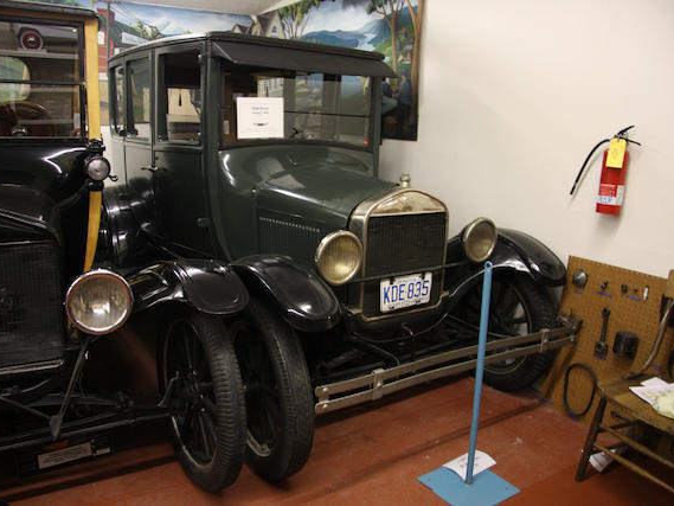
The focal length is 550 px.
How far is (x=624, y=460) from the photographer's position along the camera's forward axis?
7.70ft

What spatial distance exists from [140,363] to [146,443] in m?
0.83

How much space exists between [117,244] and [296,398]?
6.94 feet

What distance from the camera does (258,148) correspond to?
3.07 m

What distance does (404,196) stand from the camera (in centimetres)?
263

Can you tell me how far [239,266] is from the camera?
236 centimetres

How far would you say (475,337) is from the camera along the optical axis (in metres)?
3.05

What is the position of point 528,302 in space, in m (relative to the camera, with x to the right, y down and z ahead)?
(1.07, 0.28, 3.11)

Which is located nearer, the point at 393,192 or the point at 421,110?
the point at 393,192

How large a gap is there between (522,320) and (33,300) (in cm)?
247

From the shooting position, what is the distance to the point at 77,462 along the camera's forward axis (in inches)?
95.1

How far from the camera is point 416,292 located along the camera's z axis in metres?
2.75

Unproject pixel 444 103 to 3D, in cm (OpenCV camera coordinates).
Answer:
(72, -100, 374)

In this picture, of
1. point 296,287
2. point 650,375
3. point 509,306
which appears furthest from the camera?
point 509,306

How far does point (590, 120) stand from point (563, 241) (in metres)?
0.67

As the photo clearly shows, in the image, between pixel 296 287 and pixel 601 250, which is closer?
pixel 296 287

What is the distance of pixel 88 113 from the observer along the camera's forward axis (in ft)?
9.40

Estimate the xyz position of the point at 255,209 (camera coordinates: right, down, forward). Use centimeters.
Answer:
(-44, -24, 299)

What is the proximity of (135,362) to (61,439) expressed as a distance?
134 centimetres

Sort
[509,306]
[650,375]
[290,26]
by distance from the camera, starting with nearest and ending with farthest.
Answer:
[650,375] → [509,306] → [290,26]

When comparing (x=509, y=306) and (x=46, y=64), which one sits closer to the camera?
(x=46, y=64)

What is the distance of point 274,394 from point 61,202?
1468 mm

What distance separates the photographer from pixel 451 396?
3.27 m
